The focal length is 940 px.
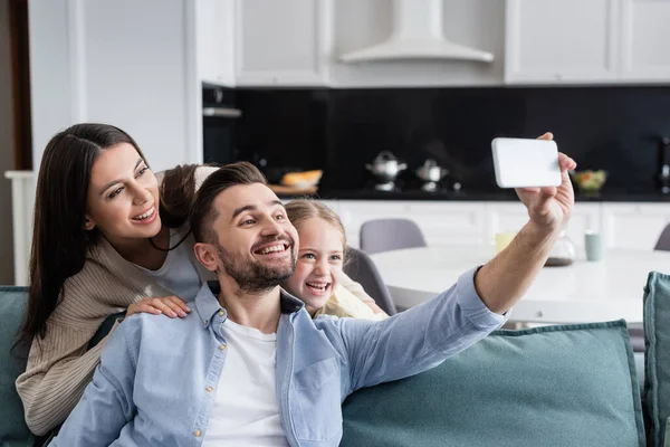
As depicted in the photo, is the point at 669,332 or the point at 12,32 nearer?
the point at 669,332

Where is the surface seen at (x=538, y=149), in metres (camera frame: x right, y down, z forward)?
(0.29, -0.11, 1.35)

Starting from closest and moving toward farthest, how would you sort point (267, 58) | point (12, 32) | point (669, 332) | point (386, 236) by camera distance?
1. point (669, 332)
2. point (386, 236)
3. point (267, 58)
4. point (12, 32)

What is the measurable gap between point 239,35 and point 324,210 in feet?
13.1

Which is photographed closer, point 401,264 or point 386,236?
point 401,264

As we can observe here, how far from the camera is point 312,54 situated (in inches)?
235

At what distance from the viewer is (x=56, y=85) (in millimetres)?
5117

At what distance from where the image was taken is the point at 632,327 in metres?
3.45

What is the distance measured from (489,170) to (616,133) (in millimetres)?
842

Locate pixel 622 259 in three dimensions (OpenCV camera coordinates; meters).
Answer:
(1.11, 0.14, 3.61)

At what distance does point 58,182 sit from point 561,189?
103 cm

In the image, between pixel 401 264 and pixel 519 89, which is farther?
pixel 519 89

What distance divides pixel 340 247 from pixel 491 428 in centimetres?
60

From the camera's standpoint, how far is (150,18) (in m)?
5.11

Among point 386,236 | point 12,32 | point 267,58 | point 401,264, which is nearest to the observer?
point 401,264

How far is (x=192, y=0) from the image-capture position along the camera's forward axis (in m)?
5.07

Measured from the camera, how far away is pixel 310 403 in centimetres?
174

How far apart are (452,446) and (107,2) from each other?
400 cm

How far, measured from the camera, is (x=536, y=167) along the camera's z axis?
1340 mm

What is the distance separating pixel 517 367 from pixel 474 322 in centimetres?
24

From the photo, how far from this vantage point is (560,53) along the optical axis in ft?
18.6

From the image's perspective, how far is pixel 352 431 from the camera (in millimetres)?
1810

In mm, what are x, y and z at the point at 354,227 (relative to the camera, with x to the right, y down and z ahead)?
(116, 23, 5594)
